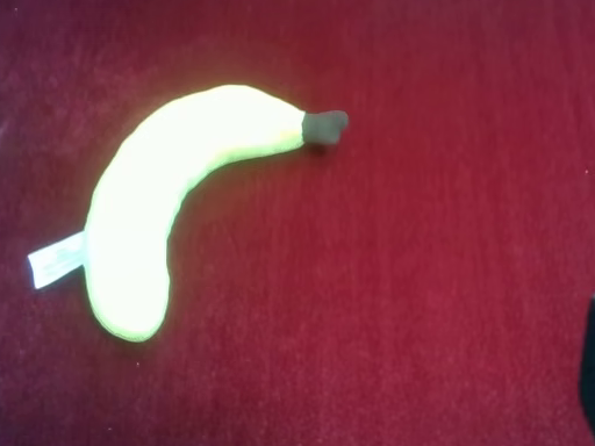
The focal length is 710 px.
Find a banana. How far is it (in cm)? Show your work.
Location: (210, 129)
Endpoints: (87, 292), (273, 96)
Span in pixels = sqrt((273 - 87)^2 + (292 - 96)^2) = 270 px
Real span ≈ 15.4 cm
Depth = focal length * real span / span in pixels = 710 * 15.4 / 270 = 40.5 cm
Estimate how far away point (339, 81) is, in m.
0.465
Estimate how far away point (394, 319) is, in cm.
37.4
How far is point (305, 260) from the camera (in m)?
0.393
